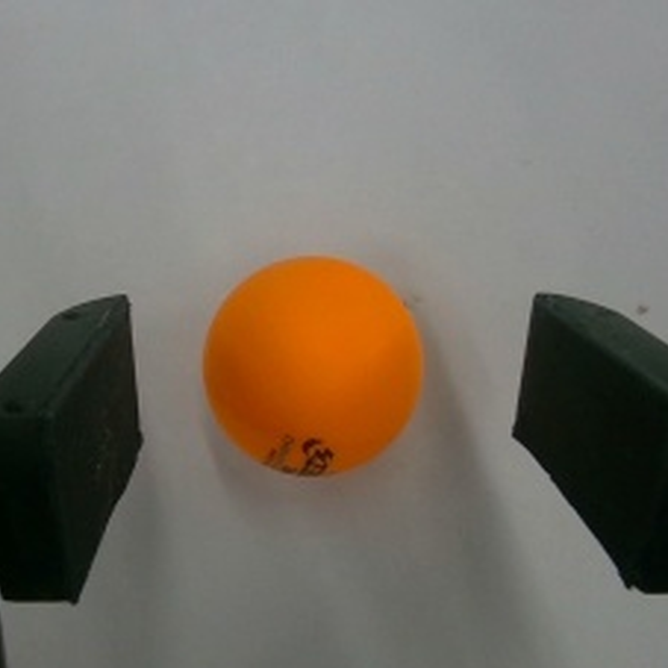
The ball at pixel (x=310, y=366) is how far from the camera?
[A] 5.8 cm [B] 10.3 cm
[B] 10.3 cm
Verify: width of the ball at pixel (x=310, y=366) > 1.6 cm?
[A] Yes [B] No
[A] Yes
